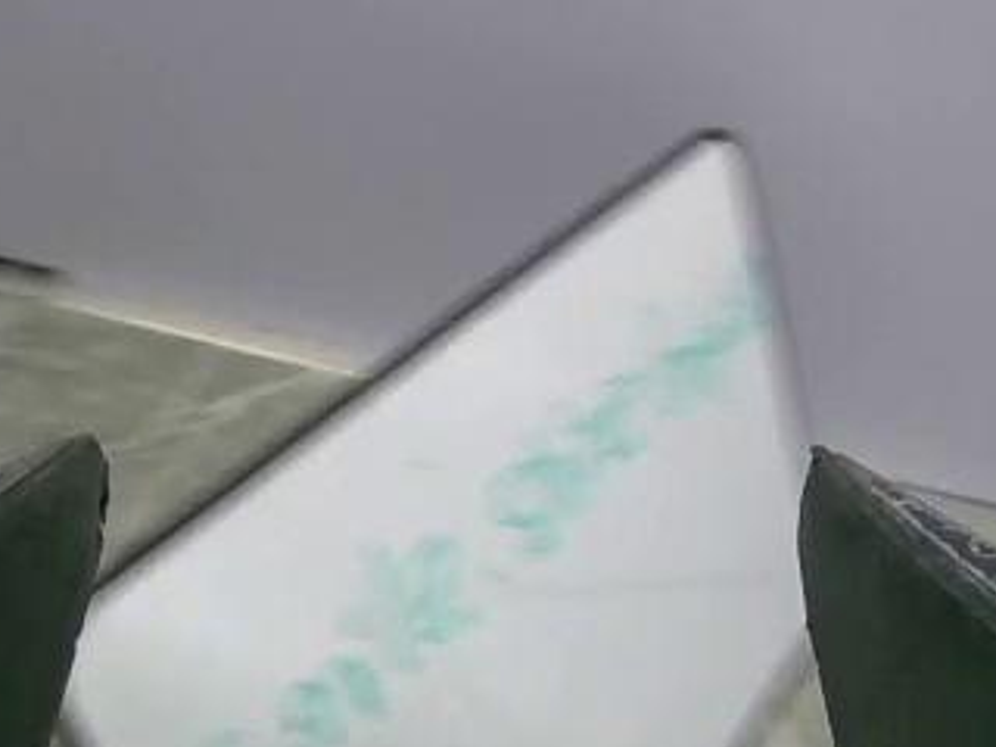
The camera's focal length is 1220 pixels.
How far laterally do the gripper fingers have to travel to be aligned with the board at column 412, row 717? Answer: 0.9 in to the left.
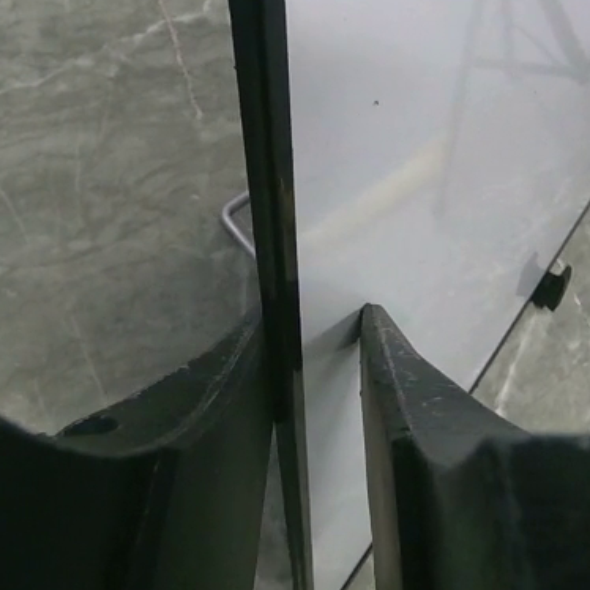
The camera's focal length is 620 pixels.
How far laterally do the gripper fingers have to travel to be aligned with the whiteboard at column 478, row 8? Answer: 1.4 in to the right.
